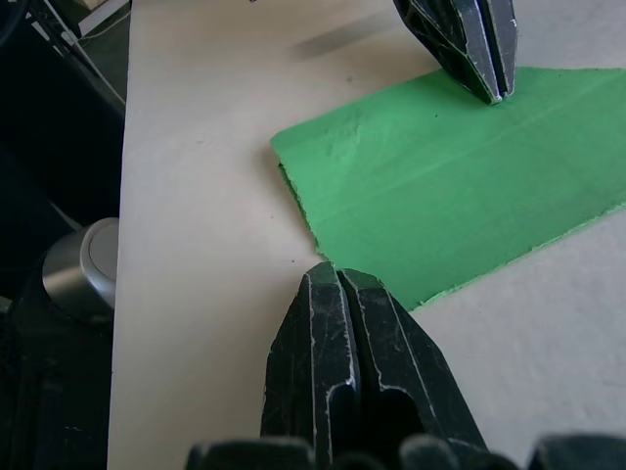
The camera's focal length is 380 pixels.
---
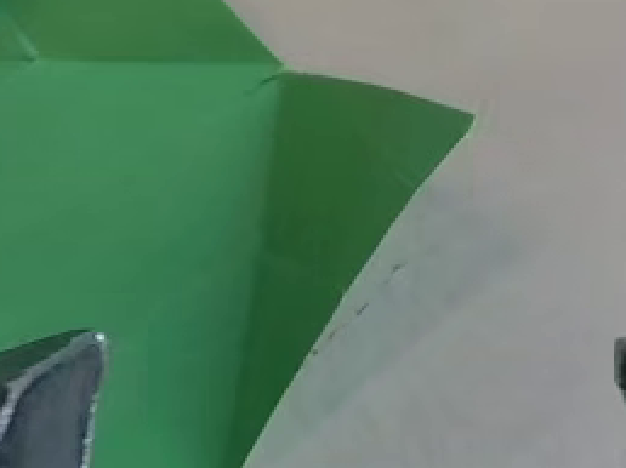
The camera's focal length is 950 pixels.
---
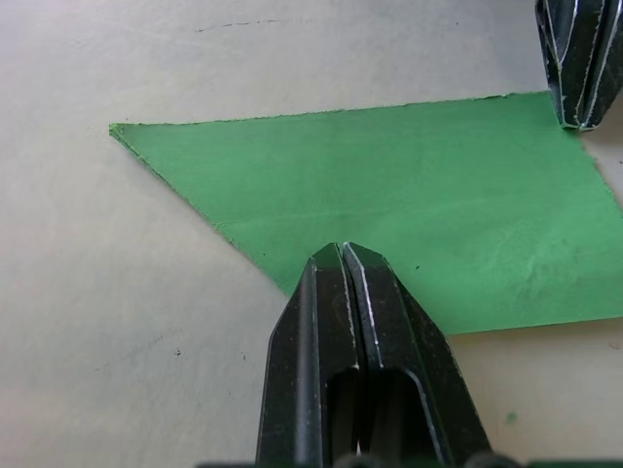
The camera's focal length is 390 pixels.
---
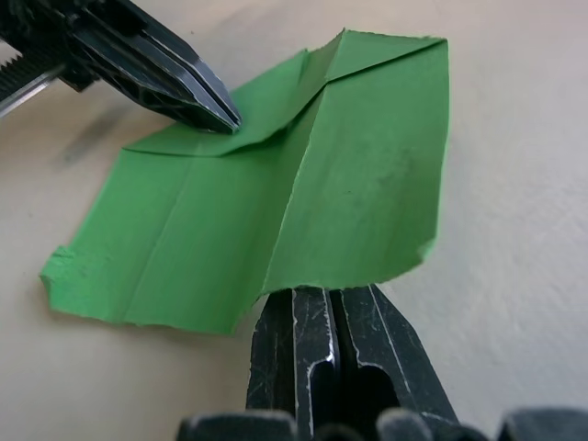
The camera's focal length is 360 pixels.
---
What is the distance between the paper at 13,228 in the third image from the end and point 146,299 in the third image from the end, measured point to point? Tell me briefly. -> About 3.4 cm, straight-line.
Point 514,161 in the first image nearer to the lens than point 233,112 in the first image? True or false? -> true
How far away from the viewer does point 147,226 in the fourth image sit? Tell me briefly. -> 14.7 cm, roughly.
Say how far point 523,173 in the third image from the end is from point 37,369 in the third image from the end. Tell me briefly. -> Close to 11.4 cm.
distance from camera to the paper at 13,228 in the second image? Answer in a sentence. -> I'd say 18.2 cm.
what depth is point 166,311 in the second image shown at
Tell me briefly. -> Roughly 16.7 cm.
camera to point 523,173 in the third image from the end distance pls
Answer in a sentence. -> I'd say 17.6 cm.
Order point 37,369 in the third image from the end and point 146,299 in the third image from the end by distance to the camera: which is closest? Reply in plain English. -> Point 37,369 in the third image from the end, it seems.
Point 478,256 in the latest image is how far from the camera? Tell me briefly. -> Depth: 10.9 cm.
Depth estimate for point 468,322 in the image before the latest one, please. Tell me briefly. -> About 9.4 cm.
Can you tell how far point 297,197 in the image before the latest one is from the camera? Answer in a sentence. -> The camera is 11.2 cm from point 297,197 in the image before the latest one.
